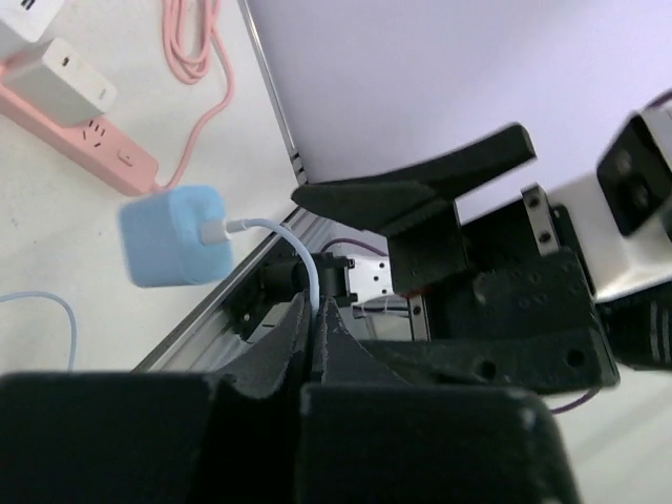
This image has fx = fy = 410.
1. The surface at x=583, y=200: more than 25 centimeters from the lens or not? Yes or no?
no
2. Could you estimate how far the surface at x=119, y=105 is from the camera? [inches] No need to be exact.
17 inches.
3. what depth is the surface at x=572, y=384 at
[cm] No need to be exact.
I'd say 15 centimeters.
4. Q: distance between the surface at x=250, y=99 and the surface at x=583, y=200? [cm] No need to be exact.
57 centimeters or so.
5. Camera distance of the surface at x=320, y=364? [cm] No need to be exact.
Around 8 centimeters.
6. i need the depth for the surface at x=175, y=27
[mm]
512 millimeters, roughly.
